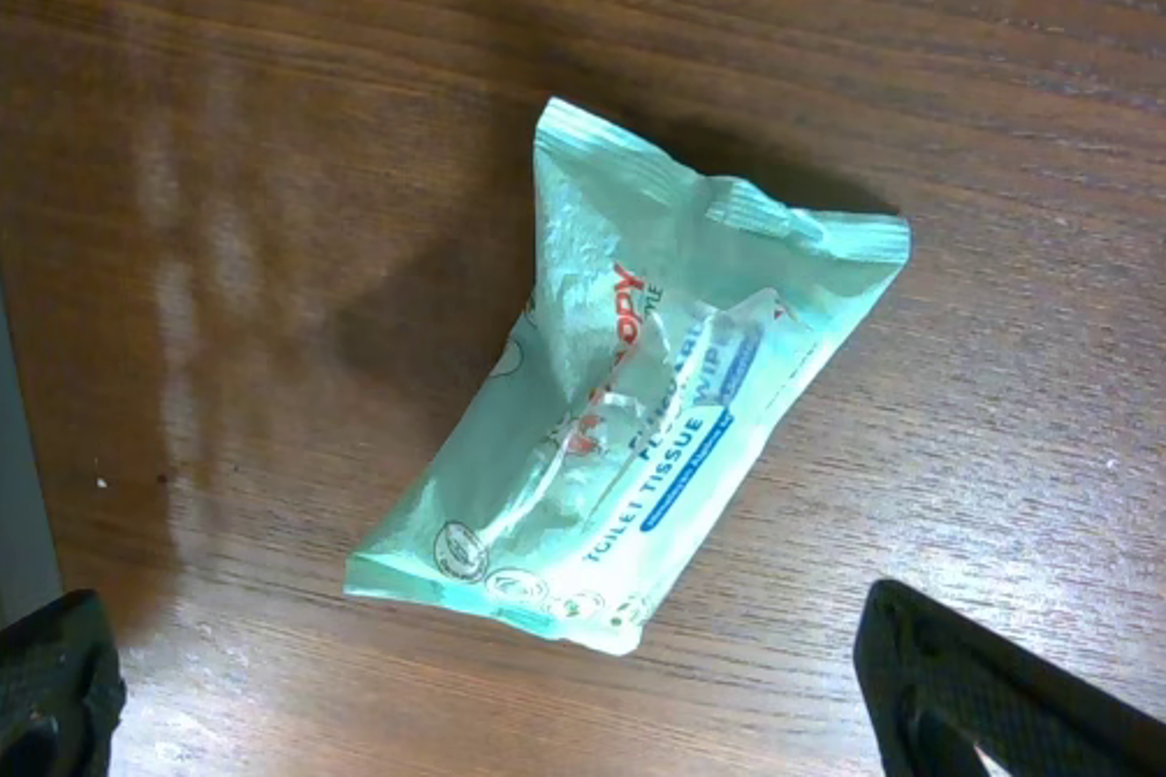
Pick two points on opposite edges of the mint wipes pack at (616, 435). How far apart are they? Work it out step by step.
Actual size ≈ 11.2 cm
Edges: (532, 631), (728, 178)
Size in pixels = √((728 − 532)² + (631 − 178)²) = 494 px
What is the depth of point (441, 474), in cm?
17.2
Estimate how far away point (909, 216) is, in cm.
16.4
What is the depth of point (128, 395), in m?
0.220
